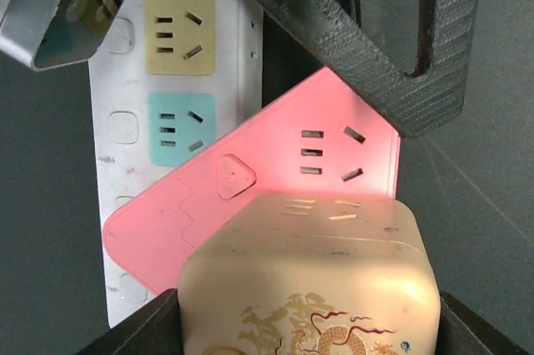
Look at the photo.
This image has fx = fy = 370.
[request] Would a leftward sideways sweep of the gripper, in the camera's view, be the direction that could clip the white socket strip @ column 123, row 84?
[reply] yes
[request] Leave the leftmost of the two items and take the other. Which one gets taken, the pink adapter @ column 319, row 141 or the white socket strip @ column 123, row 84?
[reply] the pink adapter
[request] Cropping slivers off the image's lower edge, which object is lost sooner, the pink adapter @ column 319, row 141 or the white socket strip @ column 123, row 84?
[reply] the pink adapter
